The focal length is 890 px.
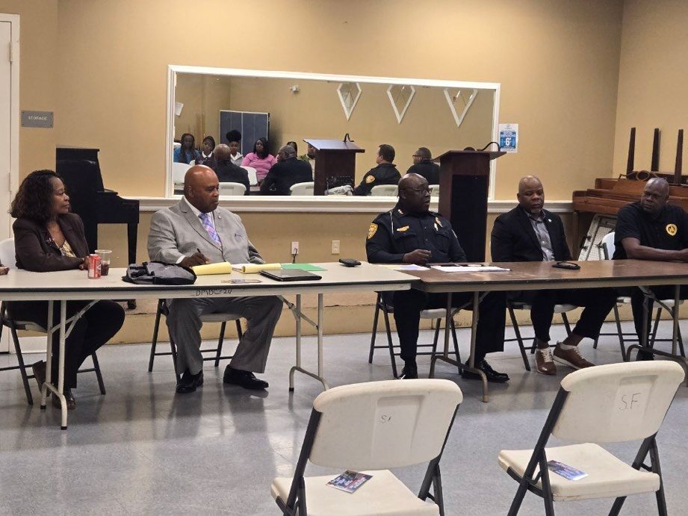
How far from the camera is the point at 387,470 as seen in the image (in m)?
2.54

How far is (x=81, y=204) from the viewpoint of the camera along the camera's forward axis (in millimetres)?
6258

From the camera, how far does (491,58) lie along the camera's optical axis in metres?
8.49

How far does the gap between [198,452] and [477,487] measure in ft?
3.86

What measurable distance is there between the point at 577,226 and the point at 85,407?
19.5 feet

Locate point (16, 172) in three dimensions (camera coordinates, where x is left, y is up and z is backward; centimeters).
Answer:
(198, 52, -534)

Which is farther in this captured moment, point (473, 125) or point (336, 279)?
point (473, 125)

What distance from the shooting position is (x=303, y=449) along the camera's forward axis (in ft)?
7.15

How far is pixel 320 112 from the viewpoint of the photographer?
812 centimetres

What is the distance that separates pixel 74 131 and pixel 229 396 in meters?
3.63

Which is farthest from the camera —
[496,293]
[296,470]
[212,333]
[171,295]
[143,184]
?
[143,184]

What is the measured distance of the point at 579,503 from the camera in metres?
3.31

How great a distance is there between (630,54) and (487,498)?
659 cm

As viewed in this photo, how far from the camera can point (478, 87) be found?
27.7 ft

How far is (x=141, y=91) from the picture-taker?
747cm

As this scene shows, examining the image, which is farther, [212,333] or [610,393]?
[212,333]

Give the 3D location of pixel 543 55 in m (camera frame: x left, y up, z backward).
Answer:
(-1.95, 1.98, -8.66)

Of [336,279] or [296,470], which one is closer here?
[296,470]

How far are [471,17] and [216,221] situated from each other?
444 centimetres

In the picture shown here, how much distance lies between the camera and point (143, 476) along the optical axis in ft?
11.3

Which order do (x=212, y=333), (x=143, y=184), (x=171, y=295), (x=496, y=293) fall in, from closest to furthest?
(x=171, y=295) → (x=496, y=293) → (x=212, y=333) → (x=143, y=184)

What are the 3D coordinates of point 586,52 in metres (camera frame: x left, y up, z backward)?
(-2.42, 2.04, -8.82)

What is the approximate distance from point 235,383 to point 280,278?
874 mm
